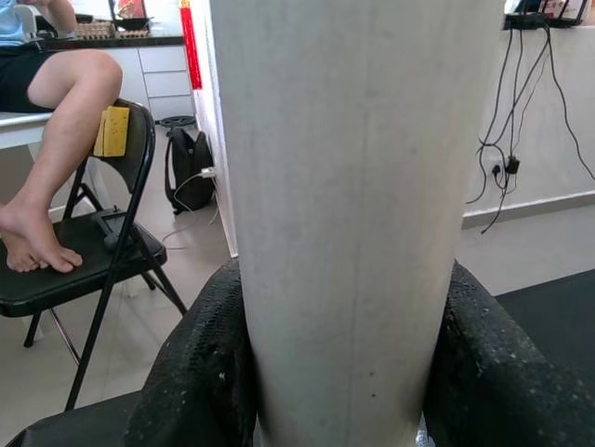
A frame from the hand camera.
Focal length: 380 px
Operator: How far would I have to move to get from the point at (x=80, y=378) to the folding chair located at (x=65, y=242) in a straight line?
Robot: about 329 millimetres
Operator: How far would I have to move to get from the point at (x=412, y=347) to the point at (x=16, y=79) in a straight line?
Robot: about 1158 millimetres
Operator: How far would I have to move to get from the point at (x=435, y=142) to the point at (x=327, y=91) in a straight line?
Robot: about 16 millimetres
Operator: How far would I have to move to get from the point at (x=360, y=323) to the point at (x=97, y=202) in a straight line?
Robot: about 1236 millimetres
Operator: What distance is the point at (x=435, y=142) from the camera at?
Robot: about 52 millimetres
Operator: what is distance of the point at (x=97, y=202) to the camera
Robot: about 1139 millimetres
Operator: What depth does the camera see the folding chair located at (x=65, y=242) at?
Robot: about 949 millimetres
